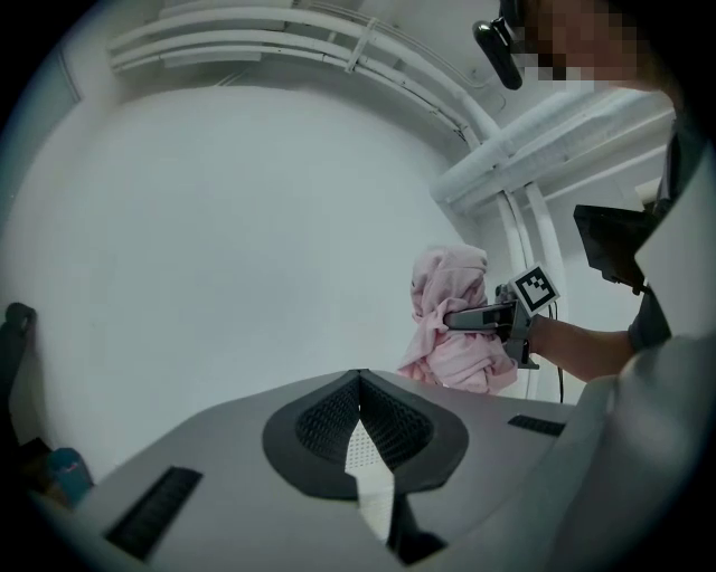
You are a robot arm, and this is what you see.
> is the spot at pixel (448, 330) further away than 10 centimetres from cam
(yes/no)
Yes
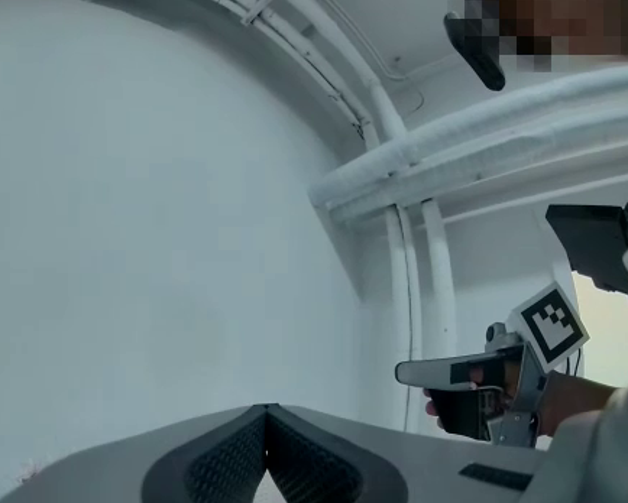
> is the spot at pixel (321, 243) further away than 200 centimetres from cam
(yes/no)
No
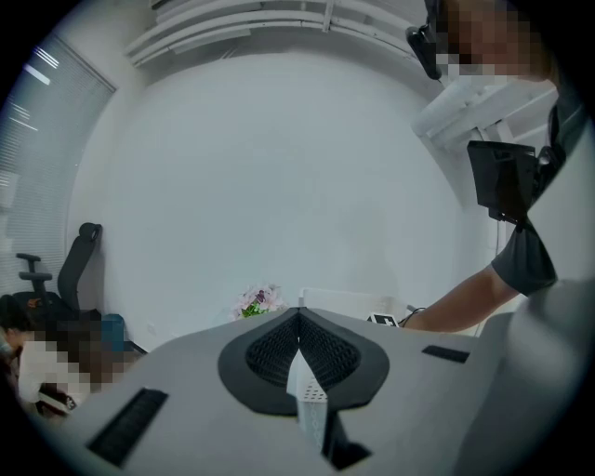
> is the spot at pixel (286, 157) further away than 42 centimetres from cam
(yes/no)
Yes
